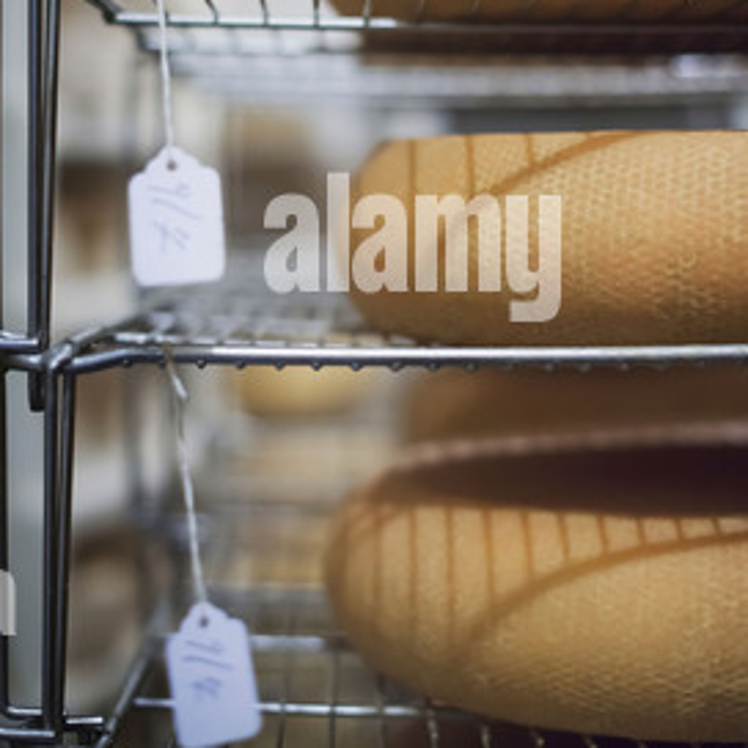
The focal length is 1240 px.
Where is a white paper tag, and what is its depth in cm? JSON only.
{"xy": [213, 680], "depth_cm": 41.0}
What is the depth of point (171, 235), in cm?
40.8
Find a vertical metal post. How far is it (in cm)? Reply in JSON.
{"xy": [56, 537], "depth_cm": 41.9}
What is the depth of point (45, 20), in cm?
41.7
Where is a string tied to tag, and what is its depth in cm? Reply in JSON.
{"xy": [185, 477], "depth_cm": 41.8}
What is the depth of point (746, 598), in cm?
40.9
